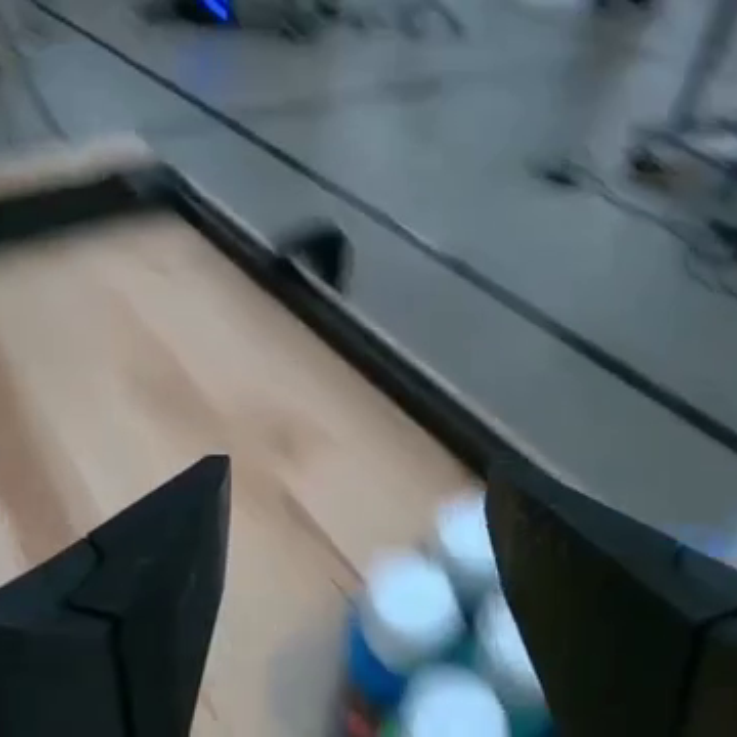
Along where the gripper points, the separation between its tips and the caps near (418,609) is 59 millimetres.
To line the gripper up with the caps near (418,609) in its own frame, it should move 23 millimetres right and 74 millimetres down.
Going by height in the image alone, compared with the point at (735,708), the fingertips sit higher.
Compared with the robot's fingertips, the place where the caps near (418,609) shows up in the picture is lower.
